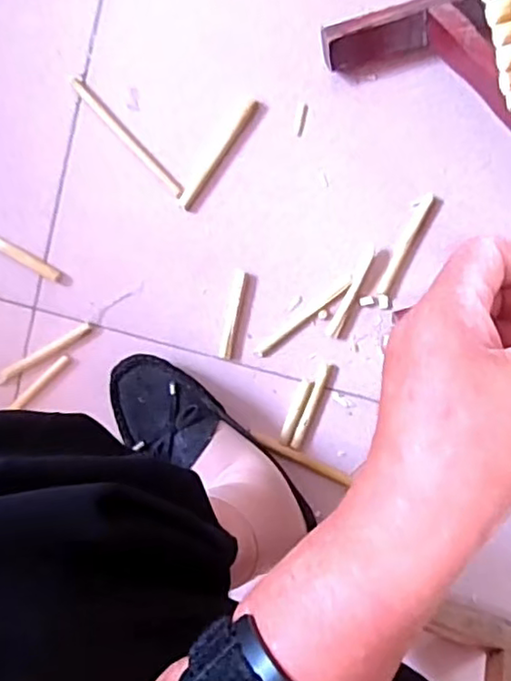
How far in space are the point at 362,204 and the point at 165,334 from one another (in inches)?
8.24

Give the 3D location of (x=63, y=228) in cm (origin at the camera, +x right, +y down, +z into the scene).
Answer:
(-16.8, -9.7, 57.3)

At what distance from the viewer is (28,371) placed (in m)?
0.59

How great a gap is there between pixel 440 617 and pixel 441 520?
17.77 inches

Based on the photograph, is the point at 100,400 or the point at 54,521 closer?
the point at 54,521

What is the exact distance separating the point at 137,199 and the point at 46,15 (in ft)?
0.54

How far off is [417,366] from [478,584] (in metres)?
0.48

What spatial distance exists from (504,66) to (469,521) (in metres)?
0.19

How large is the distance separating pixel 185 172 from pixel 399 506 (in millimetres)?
430

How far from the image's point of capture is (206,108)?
22.37 inches

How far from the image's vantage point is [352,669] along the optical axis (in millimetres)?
198

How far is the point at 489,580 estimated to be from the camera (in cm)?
61.2

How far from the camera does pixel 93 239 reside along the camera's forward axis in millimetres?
574

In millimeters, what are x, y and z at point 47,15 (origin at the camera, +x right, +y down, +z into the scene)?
(-173, -267, 561)

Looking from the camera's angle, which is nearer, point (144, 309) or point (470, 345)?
point (470, 345)

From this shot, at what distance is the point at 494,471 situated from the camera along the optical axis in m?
0.20

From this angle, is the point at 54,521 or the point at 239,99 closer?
the point at 54,521

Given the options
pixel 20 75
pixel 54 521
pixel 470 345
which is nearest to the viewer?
pixel 470 345

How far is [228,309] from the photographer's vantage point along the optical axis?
575mm

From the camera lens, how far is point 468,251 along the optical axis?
9.65 inches

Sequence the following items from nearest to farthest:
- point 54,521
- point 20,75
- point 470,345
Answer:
point 470,345, point 54,521, point 20,75

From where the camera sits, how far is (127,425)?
55.4 cm

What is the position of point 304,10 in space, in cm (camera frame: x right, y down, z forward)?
(4.1, -27.2, 56.3)
